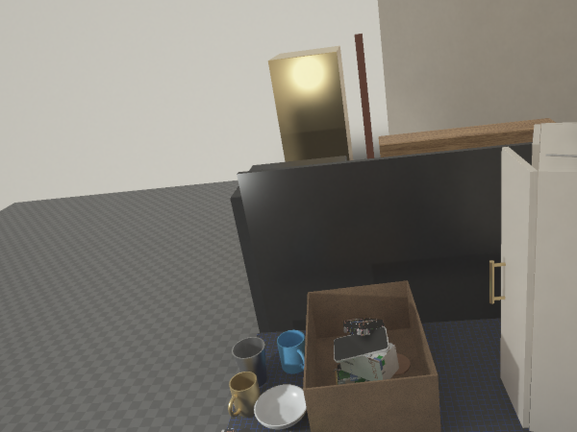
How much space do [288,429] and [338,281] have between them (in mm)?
572

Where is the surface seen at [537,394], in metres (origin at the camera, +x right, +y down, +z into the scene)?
(0.542, 0.390, 1.029)

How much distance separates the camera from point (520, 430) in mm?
1084

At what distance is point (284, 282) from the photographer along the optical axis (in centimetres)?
170.3

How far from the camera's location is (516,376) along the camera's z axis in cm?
108.4

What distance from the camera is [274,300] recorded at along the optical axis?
1.739 metres

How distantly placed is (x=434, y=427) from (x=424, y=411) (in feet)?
0.184

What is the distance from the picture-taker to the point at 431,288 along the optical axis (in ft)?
5.346

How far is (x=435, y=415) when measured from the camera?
1.100m

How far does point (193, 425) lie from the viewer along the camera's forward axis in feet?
7.973

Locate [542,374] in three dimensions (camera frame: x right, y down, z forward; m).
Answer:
(0.541, 0.340, 1.004)

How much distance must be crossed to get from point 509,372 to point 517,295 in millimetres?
255

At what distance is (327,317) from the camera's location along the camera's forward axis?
1483 mm

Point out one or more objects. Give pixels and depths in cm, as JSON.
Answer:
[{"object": "bowl", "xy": [281, 406], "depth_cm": 128.4}, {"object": "phone", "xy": [361, 345], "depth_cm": 122.8}, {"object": "mug", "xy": [292, 354], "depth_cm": 136.8}]
